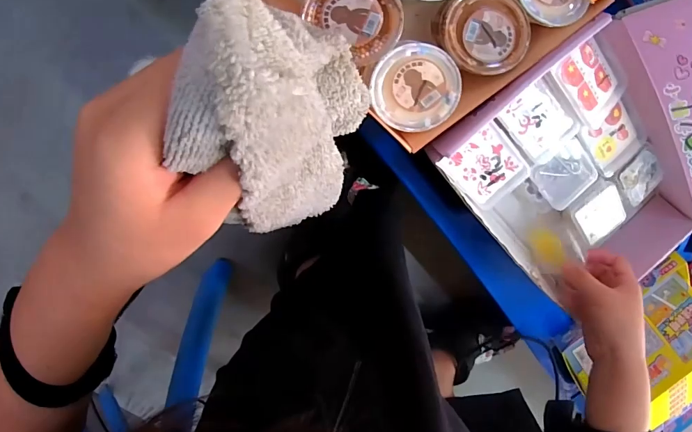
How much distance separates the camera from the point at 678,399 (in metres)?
0.393

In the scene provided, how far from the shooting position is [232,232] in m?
0.535

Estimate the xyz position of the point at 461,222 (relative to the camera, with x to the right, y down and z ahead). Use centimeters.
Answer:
(10.8, 0.5, 39.3)

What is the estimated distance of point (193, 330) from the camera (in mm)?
467

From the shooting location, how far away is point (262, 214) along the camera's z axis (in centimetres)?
18.8

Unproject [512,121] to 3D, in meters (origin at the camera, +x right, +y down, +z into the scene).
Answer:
(0.124, -0.077, 0.306)

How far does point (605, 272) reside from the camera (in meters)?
0.374

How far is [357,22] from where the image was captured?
245 mm

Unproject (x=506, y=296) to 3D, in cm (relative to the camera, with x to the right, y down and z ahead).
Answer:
(17.8, 8.7, 44.6)

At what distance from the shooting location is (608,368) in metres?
0.304

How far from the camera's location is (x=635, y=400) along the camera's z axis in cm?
28.1

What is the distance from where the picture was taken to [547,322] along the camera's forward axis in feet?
1.584
